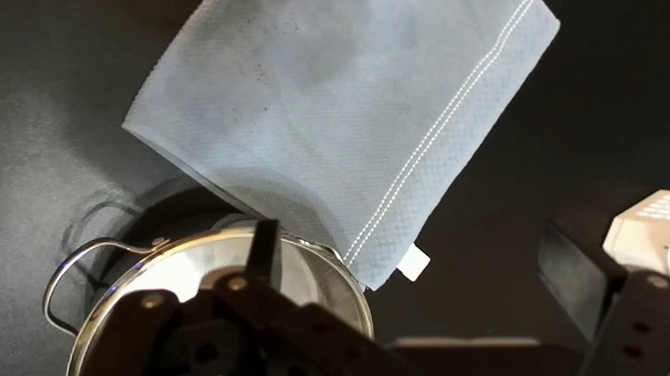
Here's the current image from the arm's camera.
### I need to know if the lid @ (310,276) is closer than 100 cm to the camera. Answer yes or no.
Yes

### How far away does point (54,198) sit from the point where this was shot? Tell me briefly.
Depth: 42.5 cm.

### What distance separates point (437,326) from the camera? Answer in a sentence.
Point (437,326) sits about 61.9 cm away.

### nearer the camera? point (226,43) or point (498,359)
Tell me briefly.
Point (498,359), by the look of it.

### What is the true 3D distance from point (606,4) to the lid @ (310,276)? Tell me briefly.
53.1 cm or so.

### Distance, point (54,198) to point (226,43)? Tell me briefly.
Just about 21.0 cm.

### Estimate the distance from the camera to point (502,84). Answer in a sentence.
That's 60.0 cm.

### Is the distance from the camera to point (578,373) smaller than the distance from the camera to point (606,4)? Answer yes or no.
Yes

